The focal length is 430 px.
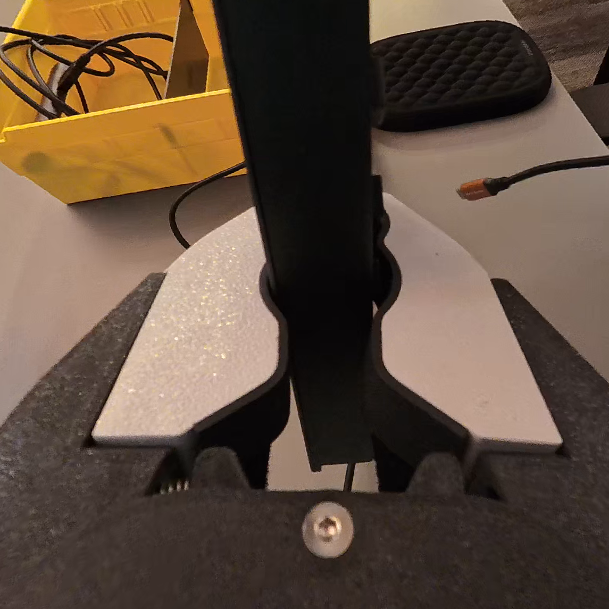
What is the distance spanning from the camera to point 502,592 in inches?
1.95

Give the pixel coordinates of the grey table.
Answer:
[541,298]

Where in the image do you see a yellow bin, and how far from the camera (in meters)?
(110, 138), 0.324 meters

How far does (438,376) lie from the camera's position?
7.4cm

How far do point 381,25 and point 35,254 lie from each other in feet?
1.389

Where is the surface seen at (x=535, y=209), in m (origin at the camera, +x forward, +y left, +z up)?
(0.318, -0.185, 0.078)

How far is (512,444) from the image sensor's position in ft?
0.214

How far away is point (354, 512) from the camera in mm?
56

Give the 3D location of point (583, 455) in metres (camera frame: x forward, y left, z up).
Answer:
(0.063, -0.040, -0.020)

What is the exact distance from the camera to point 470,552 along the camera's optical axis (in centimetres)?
5.2

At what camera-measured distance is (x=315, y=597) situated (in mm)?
50

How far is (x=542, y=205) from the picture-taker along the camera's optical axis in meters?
0.318

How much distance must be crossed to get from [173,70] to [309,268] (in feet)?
1.129

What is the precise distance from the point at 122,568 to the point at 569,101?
453 millimetres

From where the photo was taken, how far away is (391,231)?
0.106 m
